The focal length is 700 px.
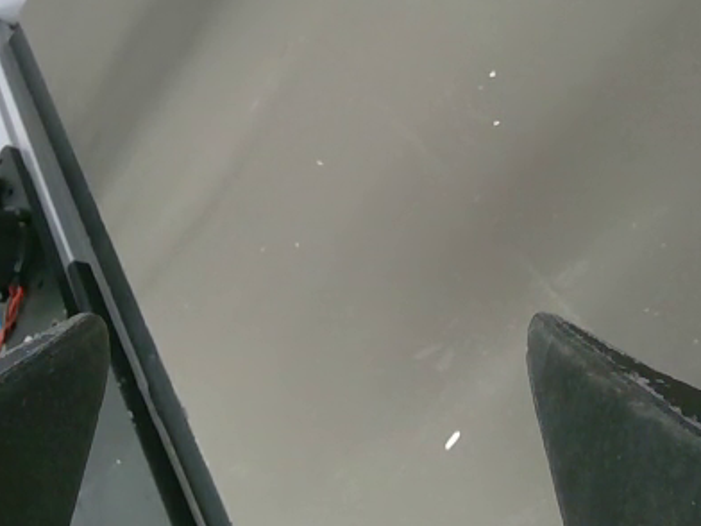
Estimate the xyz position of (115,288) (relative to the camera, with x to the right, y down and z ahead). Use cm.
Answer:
(-14.4, 1.6, 42.7)

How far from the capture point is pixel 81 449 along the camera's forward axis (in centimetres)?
13.3

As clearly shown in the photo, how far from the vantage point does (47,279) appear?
0.45m

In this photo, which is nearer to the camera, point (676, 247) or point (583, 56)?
point (676, 247)

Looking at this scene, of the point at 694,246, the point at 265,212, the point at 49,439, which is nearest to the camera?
the point at 49,439

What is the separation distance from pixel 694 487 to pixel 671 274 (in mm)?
155

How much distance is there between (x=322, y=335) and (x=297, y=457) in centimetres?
5.4

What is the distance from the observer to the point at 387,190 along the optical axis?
30.5cm

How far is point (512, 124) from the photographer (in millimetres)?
271

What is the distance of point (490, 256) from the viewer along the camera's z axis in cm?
26.8

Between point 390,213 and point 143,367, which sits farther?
point 143,367

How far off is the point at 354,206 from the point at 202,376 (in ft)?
0.40

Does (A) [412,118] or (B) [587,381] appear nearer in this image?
(B) [587,381]

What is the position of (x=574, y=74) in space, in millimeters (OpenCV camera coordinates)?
(83, -70, 258)

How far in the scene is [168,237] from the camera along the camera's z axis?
1.315ft

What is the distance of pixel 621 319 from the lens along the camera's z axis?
9.16 inches

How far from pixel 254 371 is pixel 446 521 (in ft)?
0.39

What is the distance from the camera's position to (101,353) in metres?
0.14

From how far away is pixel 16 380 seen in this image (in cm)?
10.4

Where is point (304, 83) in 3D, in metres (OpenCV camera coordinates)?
(-0.023, -0.091, 0.351)

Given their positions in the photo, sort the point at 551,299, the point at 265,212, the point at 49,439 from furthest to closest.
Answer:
the point at 265,212 > the point at 551,299 > the point at 49,439

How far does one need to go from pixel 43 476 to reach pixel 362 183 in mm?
220

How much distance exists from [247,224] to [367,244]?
8.1 centimetres
